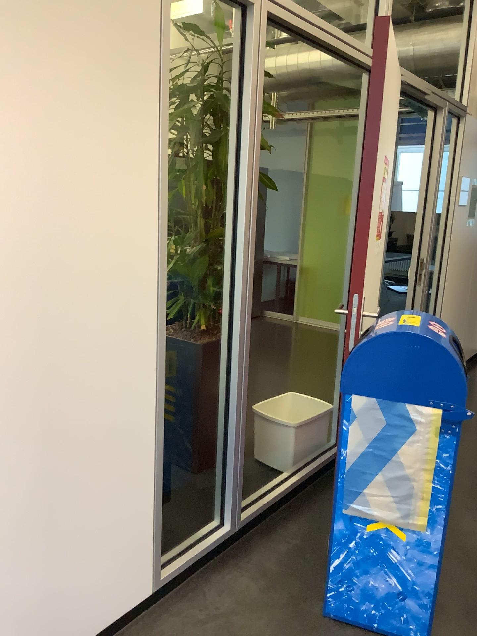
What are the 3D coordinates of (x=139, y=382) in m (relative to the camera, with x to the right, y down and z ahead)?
(-0.31, 0.23, 1.67)

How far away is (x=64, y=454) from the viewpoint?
58.3 inches

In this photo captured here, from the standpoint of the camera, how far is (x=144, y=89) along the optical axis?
4.85 feet

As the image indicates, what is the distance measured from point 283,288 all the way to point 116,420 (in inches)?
52.5

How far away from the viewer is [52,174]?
131 cm

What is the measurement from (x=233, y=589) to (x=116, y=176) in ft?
5.09

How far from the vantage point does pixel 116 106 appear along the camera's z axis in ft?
4.68

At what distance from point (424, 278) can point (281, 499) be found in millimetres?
2313

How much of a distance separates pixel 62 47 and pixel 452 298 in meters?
3.49

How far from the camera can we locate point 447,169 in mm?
3906

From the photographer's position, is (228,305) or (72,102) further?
(228,305)

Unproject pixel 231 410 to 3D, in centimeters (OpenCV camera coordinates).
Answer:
(-3, 40, 216)

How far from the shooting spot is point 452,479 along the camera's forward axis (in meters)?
2.15

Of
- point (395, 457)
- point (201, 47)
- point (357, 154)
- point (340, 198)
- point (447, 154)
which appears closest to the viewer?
point (395, 457)

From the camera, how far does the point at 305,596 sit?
1990 mm

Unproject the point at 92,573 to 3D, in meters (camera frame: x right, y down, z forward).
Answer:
(-0.45, 0.81, 1.64)

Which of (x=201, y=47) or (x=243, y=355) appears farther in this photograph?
(x=201, y=47)

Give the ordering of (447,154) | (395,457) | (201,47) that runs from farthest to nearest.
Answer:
(447,154)
(201,47)
(395,457)

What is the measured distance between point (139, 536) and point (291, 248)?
1.63 m

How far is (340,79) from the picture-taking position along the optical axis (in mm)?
2582

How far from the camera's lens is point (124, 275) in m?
1.56

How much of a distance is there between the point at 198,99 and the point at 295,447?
73.9 inches

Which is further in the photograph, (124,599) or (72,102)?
(124,599)
